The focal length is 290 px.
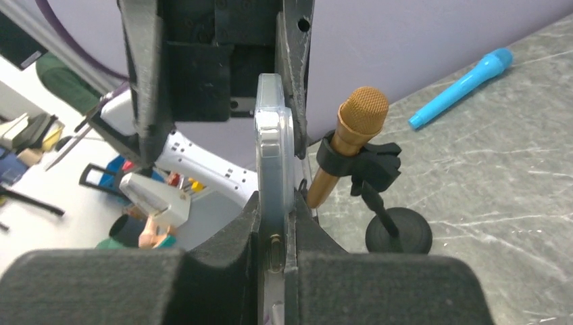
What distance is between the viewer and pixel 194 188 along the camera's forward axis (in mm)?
955

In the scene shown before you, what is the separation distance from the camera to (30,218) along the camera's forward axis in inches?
82.42

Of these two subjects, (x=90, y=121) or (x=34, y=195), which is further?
(x=34, y=195)

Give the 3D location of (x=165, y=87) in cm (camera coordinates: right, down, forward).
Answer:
(-6.5, -3.8, 15.0)

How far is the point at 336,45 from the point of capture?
662mm

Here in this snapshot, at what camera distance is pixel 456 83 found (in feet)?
2.00

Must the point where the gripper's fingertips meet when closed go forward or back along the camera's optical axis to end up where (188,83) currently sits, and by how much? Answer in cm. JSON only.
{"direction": "forward", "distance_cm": 3.7}

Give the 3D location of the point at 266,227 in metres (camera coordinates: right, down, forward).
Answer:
(-0.009, 0.022, 0.099)

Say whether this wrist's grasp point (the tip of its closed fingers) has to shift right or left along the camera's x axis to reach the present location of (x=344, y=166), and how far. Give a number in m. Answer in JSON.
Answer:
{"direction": "right", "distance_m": 0.069}

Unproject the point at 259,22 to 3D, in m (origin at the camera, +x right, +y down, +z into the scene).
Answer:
(-0.021, -0.087, 0.184)

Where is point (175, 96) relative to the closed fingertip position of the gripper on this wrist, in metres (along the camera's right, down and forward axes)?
(-0.069, -0.060, 0.038)

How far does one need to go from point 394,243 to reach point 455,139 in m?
0.25

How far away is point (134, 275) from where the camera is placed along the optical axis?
0.03m

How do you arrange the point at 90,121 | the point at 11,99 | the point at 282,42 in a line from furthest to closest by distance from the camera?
the point at 11,99, the point at 90,121, the point at 282,42

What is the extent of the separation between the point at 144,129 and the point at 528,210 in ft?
1.69

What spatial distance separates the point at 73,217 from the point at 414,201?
105.71 inches

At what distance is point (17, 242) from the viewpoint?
1978 millimetres

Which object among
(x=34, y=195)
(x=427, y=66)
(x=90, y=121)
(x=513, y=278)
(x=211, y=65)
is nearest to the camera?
(x=211, y=65)

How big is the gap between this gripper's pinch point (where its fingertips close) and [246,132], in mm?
678

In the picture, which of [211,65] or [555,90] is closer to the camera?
[211,65]

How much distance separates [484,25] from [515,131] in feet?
0.97

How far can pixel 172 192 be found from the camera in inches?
34.83

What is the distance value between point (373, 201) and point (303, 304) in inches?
15.97

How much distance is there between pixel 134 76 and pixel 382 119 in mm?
226

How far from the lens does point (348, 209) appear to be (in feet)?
1.96

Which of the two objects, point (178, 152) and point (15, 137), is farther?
point (15, 137)

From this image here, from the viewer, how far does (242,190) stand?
0.51 m
